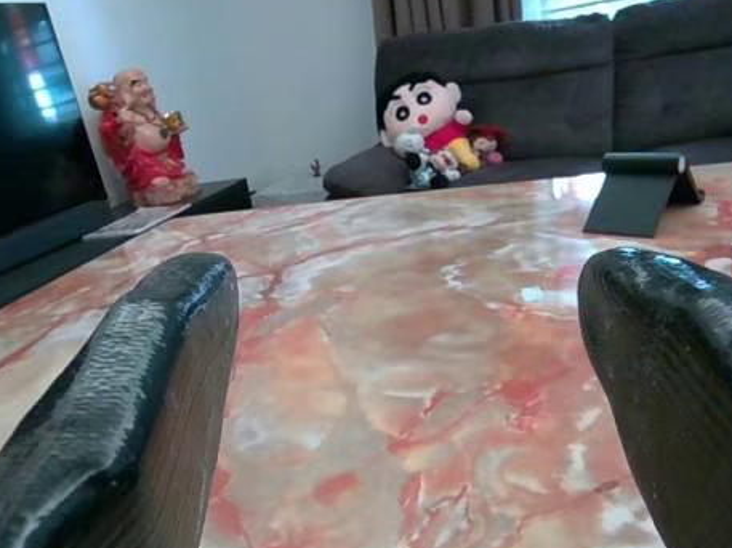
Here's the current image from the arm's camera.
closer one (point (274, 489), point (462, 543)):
Point (462, 543)
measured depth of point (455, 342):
462mm
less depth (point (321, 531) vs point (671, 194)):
Point (321, 531)
